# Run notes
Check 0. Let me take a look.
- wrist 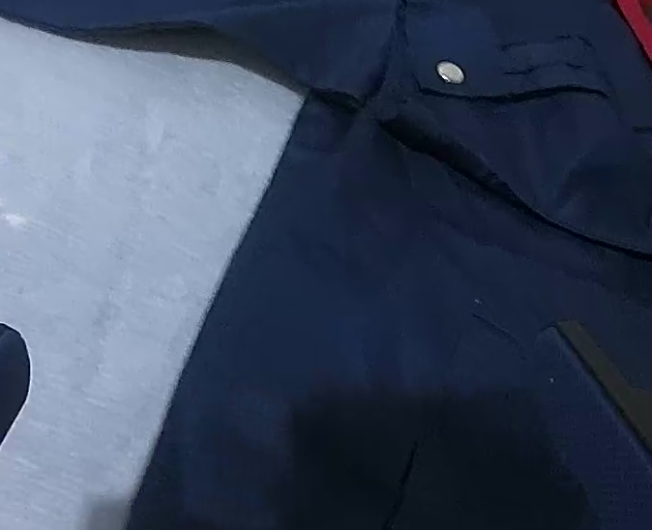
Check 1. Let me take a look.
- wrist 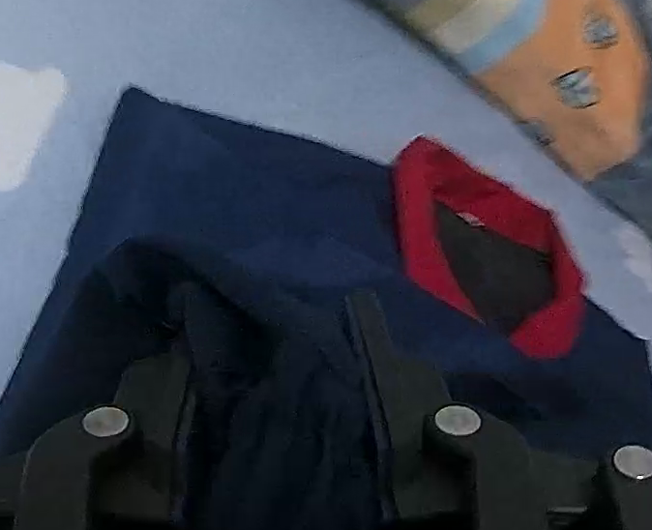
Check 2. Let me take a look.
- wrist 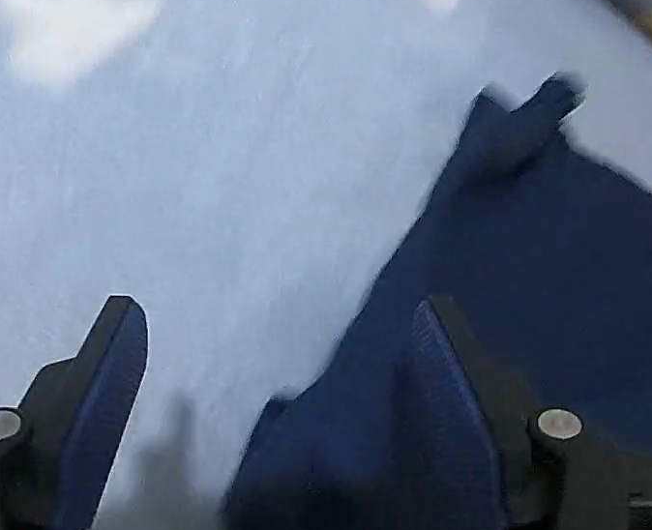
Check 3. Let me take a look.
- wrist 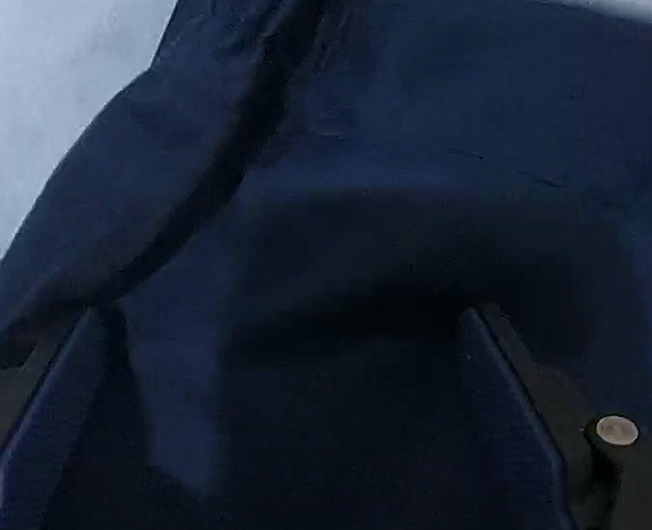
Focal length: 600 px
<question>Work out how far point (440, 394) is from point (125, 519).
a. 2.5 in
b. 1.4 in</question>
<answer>a.</answer>
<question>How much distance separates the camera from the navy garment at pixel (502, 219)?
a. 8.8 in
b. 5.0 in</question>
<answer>b.</answer>
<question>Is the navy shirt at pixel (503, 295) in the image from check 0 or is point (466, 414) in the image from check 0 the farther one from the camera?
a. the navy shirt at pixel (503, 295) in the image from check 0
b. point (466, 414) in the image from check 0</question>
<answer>a.</answer>
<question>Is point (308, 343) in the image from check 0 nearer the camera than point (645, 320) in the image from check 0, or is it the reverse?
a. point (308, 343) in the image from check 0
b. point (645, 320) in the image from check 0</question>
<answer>a.</answer>
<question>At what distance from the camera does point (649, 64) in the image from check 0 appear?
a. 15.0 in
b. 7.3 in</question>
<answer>a.</answer>
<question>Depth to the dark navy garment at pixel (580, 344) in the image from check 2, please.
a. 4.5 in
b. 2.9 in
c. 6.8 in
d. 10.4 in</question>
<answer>d.</answer>
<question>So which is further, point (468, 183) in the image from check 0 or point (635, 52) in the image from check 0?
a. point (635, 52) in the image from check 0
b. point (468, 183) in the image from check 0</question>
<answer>a.</answer>
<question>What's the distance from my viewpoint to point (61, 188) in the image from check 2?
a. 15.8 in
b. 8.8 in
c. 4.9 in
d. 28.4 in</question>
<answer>b.</answer>
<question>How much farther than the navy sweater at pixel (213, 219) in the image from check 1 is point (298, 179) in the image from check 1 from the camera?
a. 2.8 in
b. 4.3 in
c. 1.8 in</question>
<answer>c.</answer>
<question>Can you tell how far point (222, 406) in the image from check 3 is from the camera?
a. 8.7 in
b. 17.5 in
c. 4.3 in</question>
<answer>c.</answer>
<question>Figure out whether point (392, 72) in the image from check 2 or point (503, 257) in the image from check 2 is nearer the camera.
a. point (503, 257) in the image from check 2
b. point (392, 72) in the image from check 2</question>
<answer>a.</answer>
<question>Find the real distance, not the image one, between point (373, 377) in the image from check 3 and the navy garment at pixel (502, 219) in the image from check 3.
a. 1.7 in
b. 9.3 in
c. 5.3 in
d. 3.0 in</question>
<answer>a.</answer>
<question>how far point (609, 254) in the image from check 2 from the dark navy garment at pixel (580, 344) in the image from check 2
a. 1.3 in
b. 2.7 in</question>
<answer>b.</answer>
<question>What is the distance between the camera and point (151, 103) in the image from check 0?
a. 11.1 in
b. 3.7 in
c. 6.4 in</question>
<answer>a.</answer>
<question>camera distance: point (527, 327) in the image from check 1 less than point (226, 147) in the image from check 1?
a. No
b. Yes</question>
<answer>a.</answer>
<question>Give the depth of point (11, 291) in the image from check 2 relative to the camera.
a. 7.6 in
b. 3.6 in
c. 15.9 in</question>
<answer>a.</answer>
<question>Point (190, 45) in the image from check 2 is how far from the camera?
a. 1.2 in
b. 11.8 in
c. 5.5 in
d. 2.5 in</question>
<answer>b.</answer>
